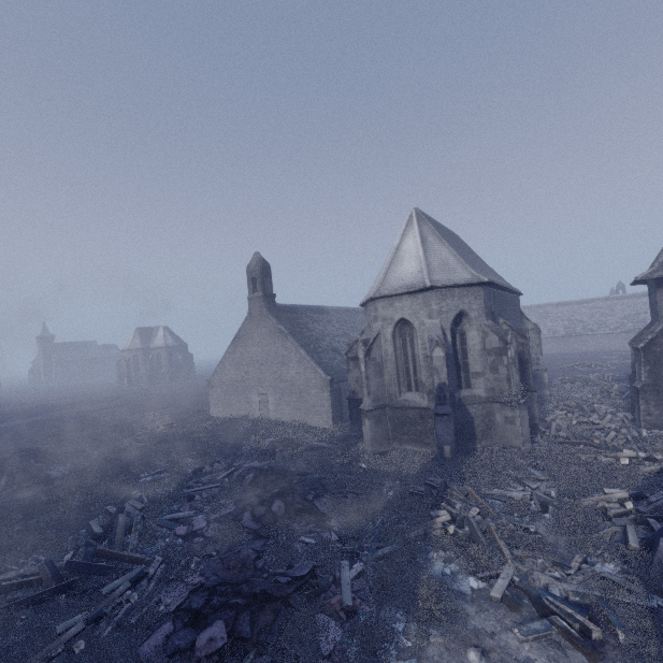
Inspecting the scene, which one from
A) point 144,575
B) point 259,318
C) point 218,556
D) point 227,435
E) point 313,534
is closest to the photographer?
point 144,575

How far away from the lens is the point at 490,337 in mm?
15487

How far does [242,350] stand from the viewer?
27847 mm

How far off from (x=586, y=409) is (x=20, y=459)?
31311 mm

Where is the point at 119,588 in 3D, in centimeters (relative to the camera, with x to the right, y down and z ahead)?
(-479, 581, 763)

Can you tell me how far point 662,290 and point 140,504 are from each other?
23761 mm

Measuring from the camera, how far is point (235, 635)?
20.3 feet

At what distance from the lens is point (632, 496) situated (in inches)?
388

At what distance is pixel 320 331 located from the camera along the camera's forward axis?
93.6 feet

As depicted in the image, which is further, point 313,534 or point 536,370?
point 536,370

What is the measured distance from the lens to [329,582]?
7.75 metres

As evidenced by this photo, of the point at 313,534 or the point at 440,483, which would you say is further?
the point at 440,483

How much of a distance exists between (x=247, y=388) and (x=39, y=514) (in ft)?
50.8

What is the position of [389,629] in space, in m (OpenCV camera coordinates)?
(1.09, 5.61, 6.42)

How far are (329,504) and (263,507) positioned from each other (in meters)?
2.10

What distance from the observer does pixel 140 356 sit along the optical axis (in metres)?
69.4

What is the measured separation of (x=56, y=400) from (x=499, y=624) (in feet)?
229

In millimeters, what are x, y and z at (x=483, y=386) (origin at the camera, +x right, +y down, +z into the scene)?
(6811, 2488, 15557)

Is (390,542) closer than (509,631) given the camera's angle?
No

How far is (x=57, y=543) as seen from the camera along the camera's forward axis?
10.1 meters

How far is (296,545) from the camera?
31.0 ft

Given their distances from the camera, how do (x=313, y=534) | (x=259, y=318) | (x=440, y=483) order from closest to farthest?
(x=313, y=534)
(x=440, y=483)
(x=259, y=318)

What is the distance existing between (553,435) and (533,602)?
1086 cm
